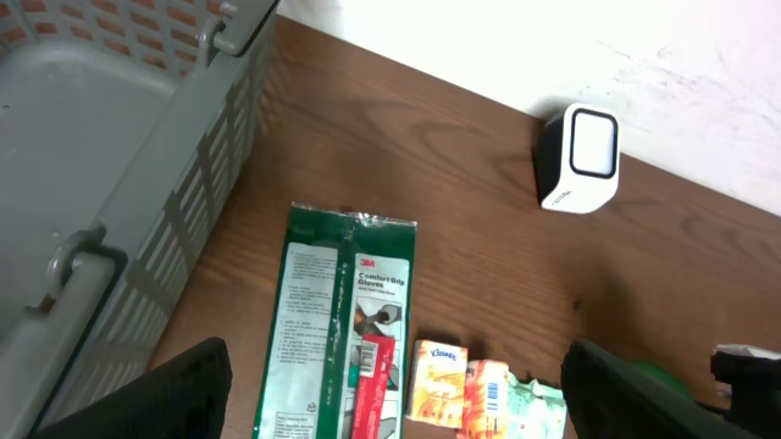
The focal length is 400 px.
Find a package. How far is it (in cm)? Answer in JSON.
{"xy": [348, 251], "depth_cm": 42.4}
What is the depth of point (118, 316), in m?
0.186
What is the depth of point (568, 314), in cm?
48.7
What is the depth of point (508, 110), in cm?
58.2
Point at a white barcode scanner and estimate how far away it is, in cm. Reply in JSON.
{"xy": [579, 153], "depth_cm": 49.0}
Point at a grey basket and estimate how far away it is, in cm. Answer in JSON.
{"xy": [131, 74], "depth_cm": 41.0}
